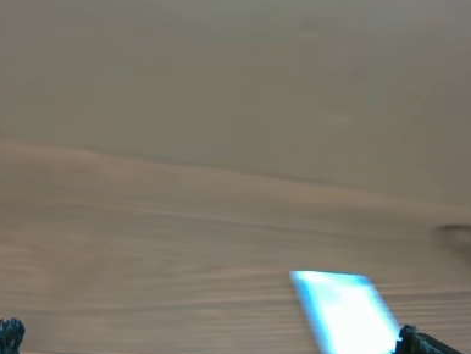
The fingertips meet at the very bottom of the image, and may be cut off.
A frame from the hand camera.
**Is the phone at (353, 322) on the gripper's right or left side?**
Right.

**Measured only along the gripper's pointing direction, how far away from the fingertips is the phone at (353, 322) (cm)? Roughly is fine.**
21 centimetres.

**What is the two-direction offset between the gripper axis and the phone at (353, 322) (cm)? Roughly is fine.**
13 centimetres to the right and 18 centimetres down.

